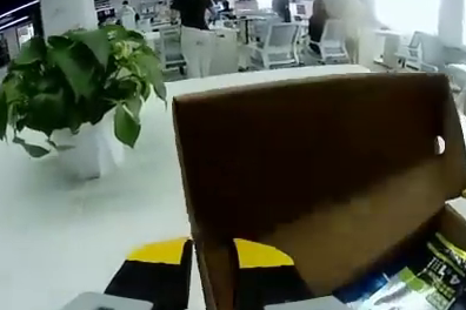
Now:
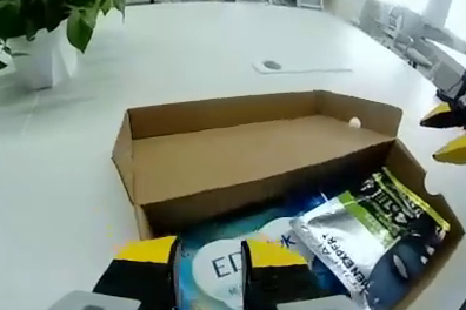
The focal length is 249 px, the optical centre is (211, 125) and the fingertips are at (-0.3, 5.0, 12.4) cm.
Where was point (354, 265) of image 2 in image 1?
out of view
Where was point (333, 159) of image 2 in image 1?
[394, 240]
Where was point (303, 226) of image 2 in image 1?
[368, 308]
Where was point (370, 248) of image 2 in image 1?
out of view
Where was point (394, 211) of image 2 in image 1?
[448, 275]
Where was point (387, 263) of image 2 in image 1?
out of view
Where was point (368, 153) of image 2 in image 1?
[424, 226]
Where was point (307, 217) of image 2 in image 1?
[373, 300]
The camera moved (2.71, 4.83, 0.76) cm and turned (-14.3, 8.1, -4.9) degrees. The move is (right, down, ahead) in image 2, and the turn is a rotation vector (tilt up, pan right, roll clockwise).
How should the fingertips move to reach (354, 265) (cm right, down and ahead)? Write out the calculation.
In image 1: out of view, so can't triangulate
Depth by eye ≈ 15.2 cm
Right of the camera ≈ 11.4 cm
Down from the camera ≈ 11.3 cm
From the fingertips = (right, down, depth) - fingertips = (11.4, 11.3, 15.2) - (-0.3, 5.0, 12.4) = (11.7, 6.3, 2.8) cm
If I closed now, would that point be between the fingertips? no
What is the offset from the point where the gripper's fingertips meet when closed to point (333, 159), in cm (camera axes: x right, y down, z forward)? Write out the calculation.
In image 1: (394, 240)
Lens distortion: too large to triangulate
Depth by eye ≈ 21.4 cm
Right of the camera ≈ 11.5 cm
Down from the camera ≈ 3.2 cm
From the fingertips = (right, down, depth) - fingertips = (11.5, 3.2, 21.4) - (-0.3, 5.0, 12.4) = (11.8, -1.8, 9.0) cm
If I closed now, would that point be between the fingertips? no
